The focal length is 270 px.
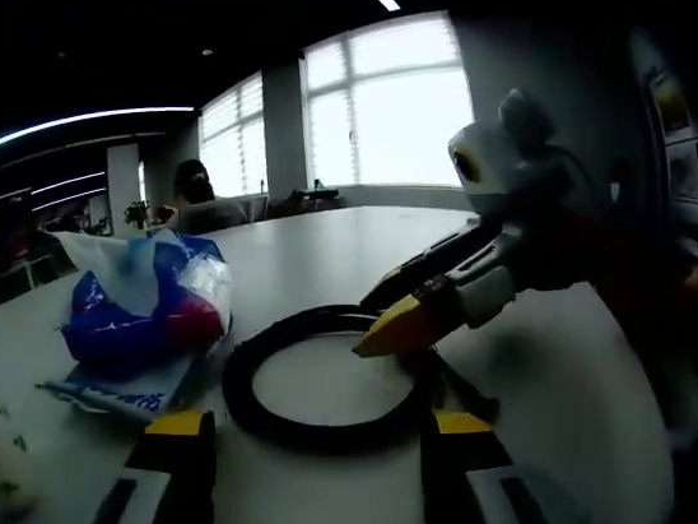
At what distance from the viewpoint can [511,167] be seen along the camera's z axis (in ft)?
0.435

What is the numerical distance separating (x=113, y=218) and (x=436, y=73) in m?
5.406

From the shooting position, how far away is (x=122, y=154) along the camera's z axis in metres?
3.576

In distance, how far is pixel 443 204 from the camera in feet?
6.992

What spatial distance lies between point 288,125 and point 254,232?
8.568 ft

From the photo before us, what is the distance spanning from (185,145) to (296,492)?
560.3cm

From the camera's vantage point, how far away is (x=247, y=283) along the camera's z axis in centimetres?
33.3

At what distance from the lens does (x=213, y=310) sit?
0.149 m

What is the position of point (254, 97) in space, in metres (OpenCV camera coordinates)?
(-1.280, -2.400, 3.173)

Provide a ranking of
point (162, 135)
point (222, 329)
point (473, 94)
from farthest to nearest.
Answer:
point (162, 135) → point (473, 94) → point (222, 329)

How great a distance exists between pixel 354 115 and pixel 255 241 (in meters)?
2.320

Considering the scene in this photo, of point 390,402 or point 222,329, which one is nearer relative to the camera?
point 390,402

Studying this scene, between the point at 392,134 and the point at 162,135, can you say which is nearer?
the point at 392,134

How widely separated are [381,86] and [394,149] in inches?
26.99

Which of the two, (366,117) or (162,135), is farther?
(162,135)

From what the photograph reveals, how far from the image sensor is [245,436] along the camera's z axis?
0.342 feet

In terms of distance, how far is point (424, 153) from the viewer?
2.167m

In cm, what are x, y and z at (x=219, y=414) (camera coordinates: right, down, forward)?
(-6.9, 8.2, 11.7)

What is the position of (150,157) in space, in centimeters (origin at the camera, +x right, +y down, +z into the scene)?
(-421.0, -243.2, 438.8)

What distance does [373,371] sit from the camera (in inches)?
6.20

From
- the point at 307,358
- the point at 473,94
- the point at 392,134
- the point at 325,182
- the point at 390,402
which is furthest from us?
the point at 325,182

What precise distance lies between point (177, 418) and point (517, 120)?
0.226 meters

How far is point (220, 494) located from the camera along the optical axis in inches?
2.75
